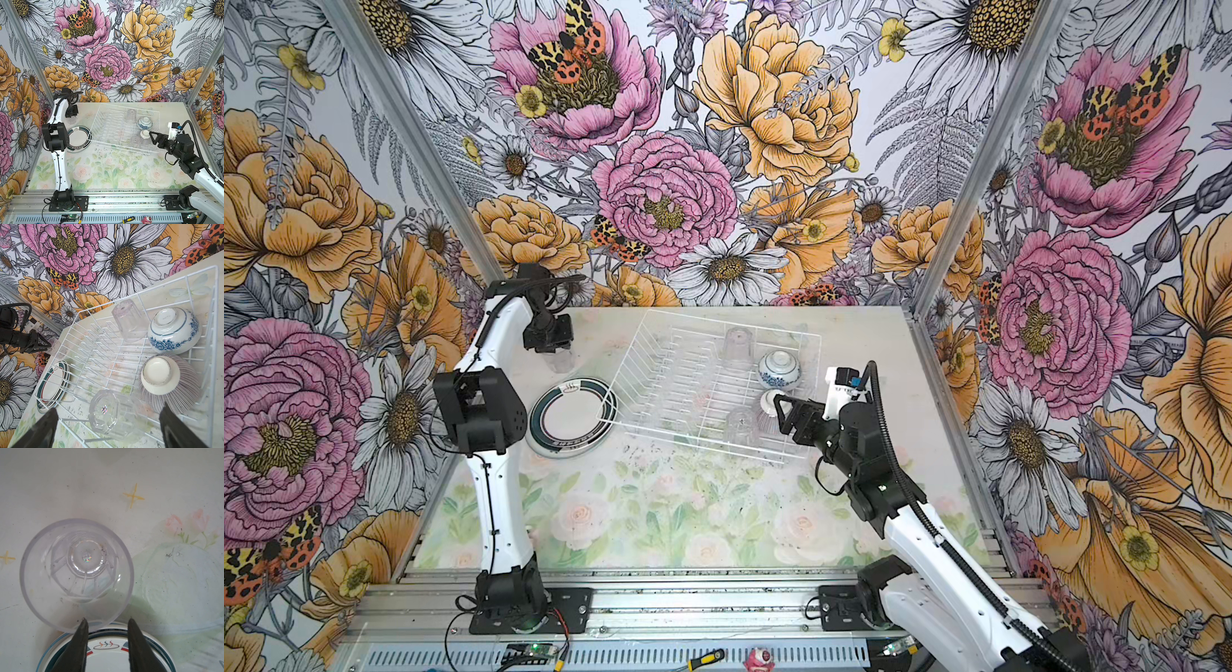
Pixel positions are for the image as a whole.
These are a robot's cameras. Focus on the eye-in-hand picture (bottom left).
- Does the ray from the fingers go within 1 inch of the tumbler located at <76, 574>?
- no
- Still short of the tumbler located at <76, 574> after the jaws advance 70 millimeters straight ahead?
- yes
